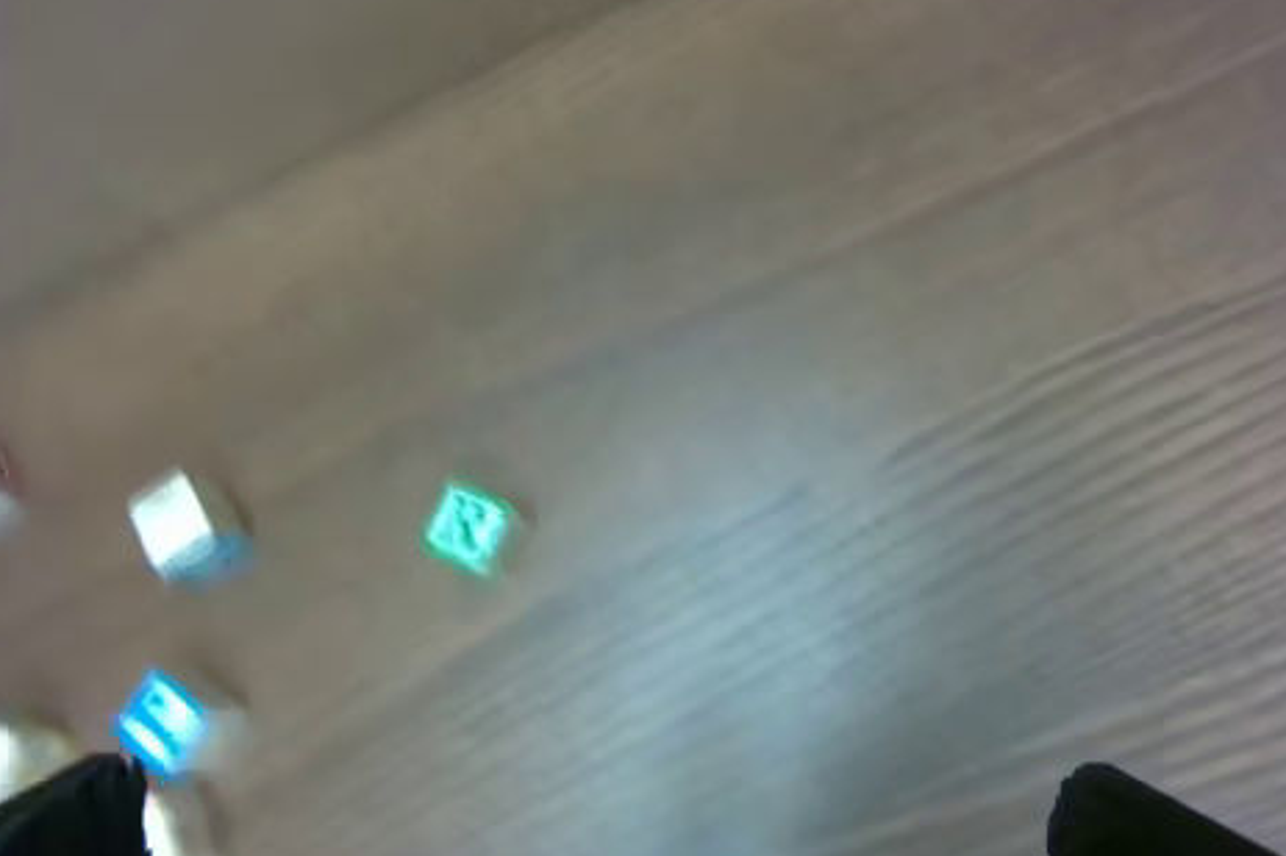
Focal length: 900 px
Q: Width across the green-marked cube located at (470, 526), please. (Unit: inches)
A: Around 1.3 inches across.
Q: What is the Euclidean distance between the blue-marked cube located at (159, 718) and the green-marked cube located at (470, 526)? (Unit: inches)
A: 5.6 inches
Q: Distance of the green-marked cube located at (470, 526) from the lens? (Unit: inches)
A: Approximately 13.6 inches.
